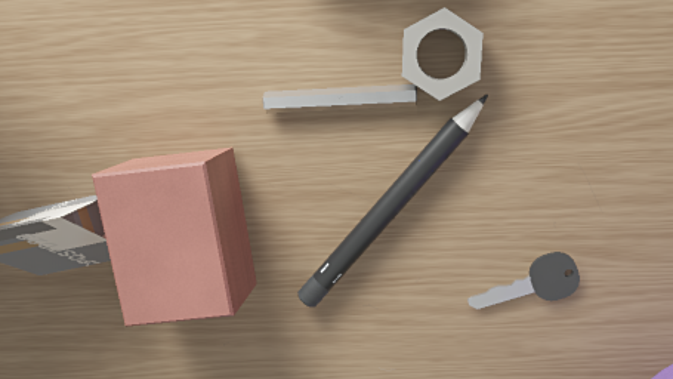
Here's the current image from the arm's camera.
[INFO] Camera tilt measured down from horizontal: 76 deg
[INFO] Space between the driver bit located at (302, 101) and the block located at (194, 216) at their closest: 2 cm
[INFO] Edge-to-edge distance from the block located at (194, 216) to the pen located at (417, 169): 2 cm
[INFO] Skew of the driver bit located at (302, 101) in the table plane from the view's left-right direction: 4 deg
